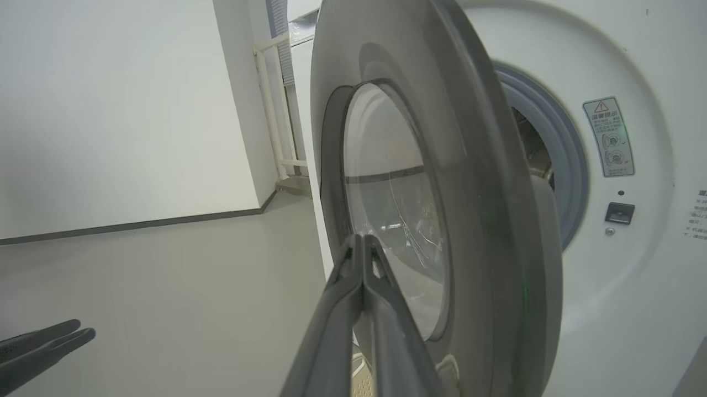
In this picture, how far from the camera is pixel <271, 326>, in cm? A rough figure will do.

Approximately 78 cm.

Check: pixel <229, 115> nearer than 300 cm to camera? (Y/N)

Y

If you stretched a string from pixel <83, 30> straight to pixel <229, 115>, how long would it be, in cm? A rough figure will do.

Approximately 86 cm.

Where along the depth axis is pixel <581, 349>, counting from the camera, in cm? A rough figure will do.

About 31 cm.

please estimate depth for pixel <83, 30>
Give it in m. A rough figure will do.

Roughly 1.31 m.

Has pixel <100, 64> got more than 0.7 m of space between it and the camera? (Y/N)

Y

